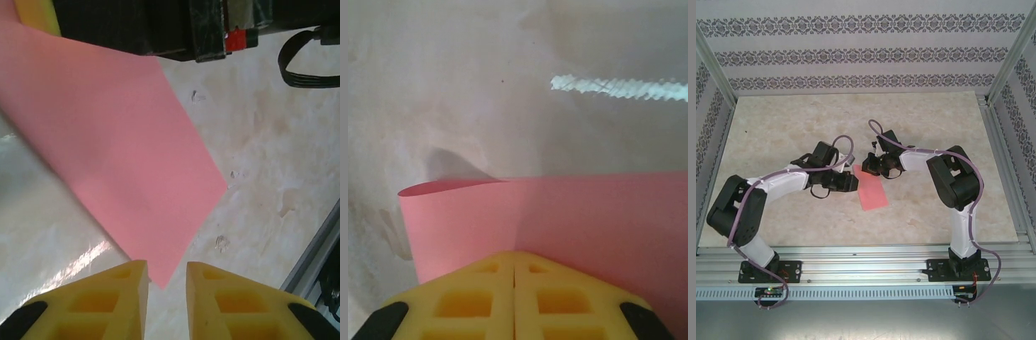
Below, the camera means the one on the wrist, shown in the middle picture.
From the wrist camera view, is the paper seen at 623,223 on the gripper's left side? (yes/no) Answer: no
